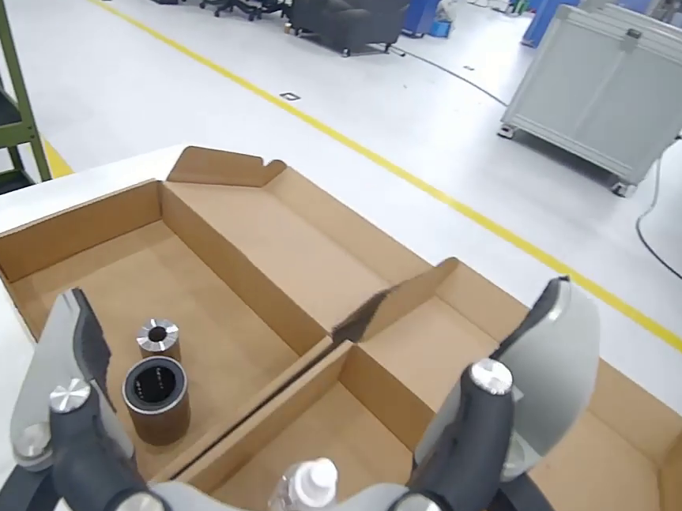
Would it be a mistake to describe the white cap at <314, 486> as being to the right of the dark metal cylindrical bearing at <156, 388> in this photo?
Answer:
No
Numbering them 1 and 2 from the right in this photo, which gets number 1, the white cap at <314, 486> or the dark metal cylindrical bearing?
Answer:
The white cap
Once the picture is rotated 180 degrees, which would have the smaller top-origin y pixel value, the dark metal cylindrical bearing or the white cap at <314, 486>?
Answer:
The white cap
